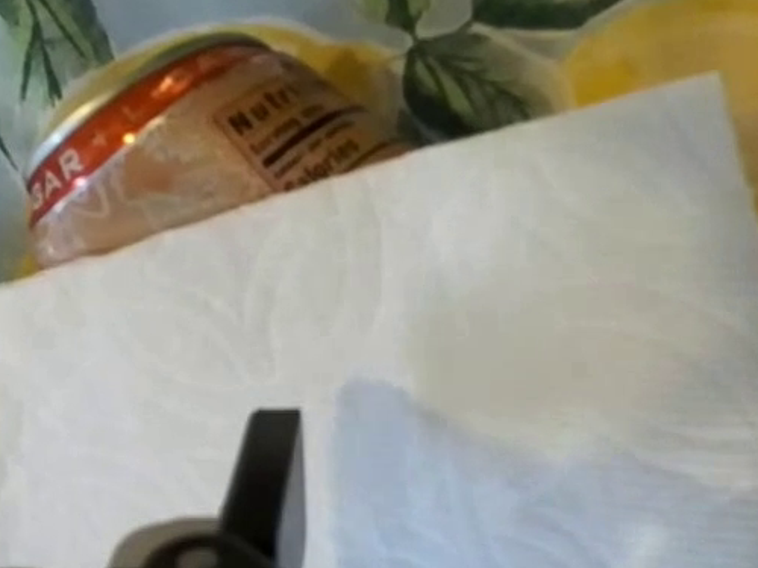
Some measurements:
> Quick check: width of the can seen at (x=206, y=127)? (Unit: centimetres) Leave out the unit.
2.8
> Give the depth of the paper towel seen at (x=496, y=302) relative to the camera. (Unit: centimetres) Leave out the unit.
16.2
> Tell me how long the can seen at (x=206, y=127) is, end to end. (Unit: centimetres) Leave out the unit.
5.4
